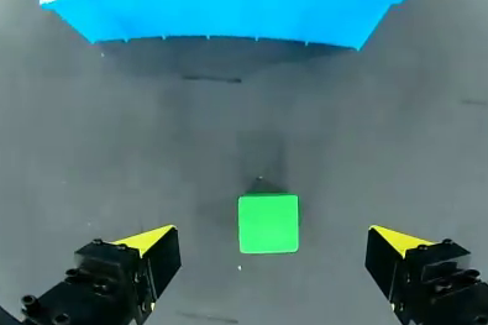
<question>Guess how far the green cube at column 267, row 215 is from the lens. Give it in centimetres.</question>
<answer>About 12.1 centimetres.</answer>
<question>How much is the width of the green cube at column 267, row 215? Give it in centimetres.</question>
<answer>About 2.8 centimetres.</answer>
